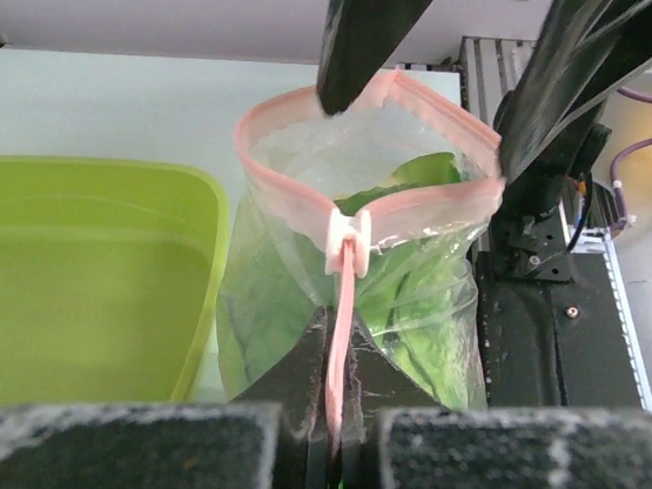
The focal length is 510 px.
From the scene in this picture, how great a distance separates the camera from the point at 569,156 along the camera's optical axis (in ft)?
1.310

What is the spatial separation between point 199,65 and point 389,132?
22.23 inches

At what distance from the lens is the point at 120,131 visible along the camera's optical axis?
2.002 feet

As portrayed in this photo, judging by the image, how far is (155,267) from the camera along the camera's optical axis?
48.0 centimetres

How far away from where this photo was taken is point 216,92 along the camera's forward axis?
0.652 meters

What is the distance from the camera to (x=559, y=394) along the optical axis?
38.9 cm

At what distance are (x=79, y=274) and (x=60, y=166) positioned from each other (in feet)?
0.328

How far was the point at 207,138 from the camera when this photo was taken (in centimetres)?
59.7

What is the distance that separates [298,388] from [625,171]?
568 millimetres

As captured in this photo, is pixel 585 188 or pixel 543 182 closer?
pixel 543 182

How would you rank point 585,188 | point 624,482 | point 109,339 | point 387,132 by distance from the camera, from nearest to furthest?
point 624,482, point 387,132, point 109,339, point 585,188

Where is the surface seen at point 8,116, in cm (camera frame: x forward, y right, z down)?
(63.6, -39.1, -15.7)

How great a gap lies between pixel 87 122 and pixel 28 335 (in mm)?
292

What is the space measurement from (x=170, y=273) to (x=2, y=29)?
59.1 centimetres

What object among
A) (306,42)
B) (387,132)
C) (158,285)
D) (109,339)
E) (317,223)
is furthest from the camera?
(306,42)

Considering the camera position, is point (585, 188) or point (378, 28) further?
point (585, 188)

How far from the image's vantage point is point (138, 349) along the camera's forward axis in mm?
429

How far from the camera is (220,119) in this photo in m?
0.619

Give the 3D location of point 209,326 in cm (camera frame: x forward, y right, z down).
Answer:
(36.7, -8.4, 5.9)

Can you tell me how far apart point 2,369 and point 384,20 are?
42.0 centimetres

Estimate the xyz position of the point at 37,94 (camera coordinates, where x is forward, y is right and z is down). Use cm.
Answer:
(66.4, -37.1, -19.3)

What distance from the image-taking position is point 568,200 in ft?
1.657

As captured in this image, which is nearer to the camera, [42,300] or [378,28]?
[378,28]
